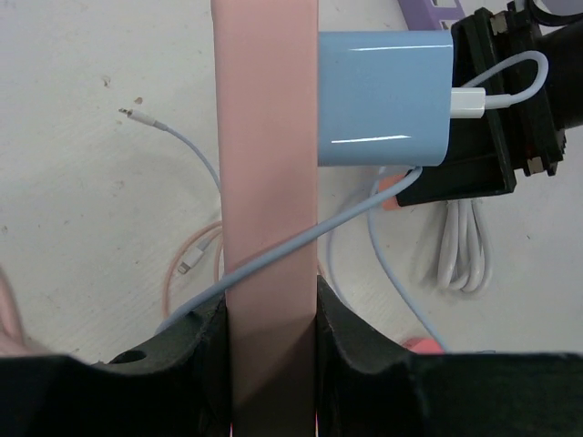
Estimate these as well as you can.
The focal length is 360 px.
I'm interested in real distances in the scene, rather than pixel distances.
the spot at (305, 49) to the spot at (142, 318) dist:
0.214m
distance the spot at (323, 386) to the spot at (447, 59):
0.101m
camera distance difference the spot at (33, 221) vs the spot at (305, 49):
0.144m
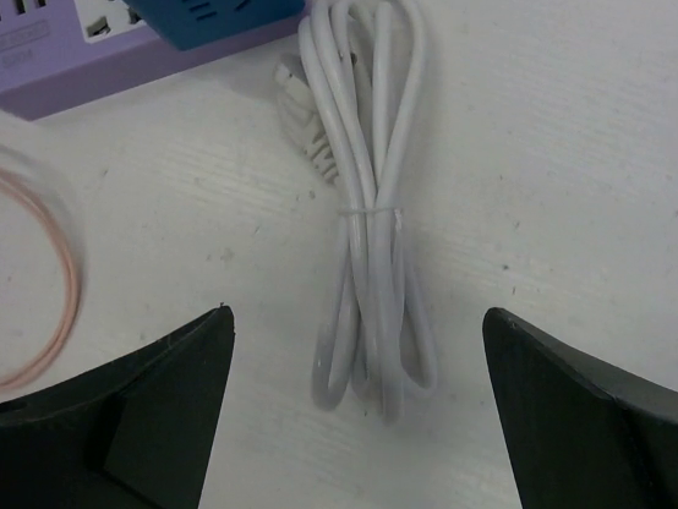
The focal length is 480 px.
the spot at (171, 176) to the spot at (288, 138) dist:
0.058m
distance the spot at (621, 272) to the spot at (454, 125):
0.098m
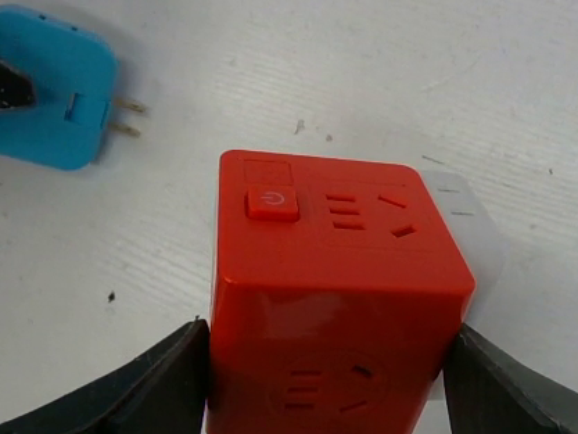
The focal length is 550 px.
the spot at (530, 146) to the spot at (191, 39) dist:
0.167m
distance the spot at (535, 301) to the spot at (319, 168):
0.130m
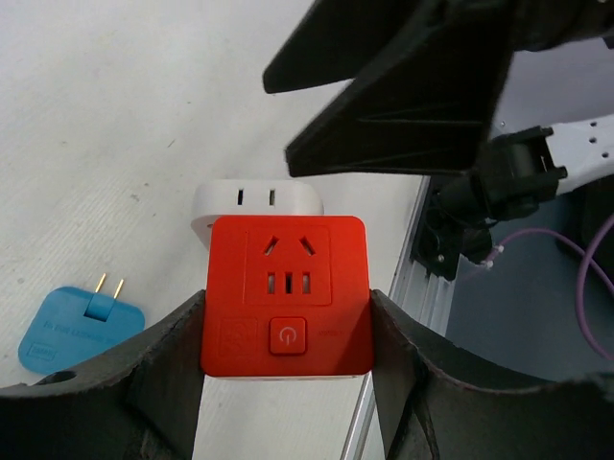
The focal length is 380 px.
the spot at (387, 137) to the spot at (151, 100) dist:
0.269m
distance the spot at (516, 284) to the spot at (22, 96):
0.619m
